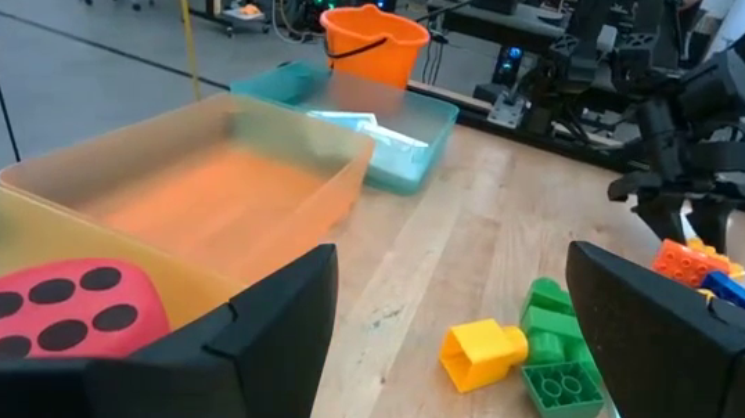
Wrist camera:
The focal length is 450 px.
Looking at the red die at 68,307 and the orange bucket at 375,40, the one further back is the orange bucket.
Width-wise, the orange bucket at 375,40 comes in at 137 mm.
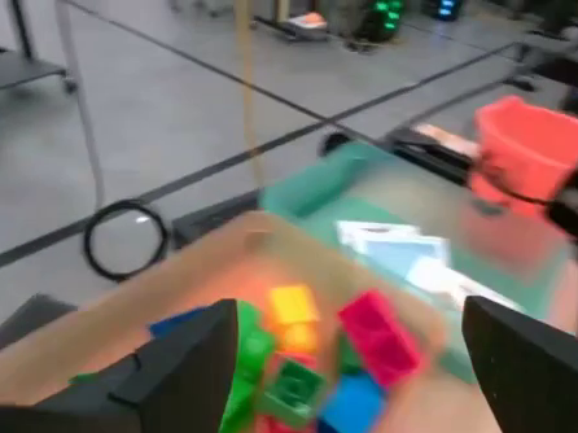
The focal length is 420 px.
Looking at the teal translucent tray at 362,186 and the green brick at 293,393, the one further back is the teal translucent tray.
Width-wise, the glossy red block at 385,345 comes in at 35 mm.
